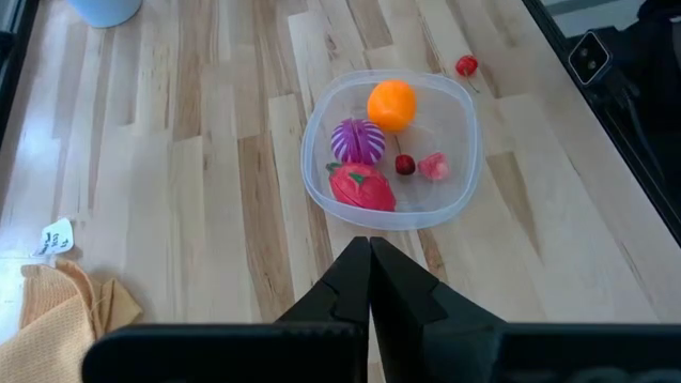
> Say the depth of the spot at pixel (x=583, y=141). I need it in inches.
14.4 inches
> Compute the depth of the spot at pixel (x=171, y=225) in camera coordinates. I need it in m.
0.381 meters
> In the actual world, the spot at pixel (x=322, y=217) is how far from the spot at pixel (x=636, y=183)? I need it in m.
0.319 meters
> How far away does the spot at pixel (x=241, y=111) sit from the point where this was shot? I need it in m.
0.434 meters
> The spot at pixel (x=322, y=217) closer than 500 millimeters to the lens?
Yes
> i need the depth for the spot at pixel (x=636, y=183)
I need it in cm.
34.1 centimeters
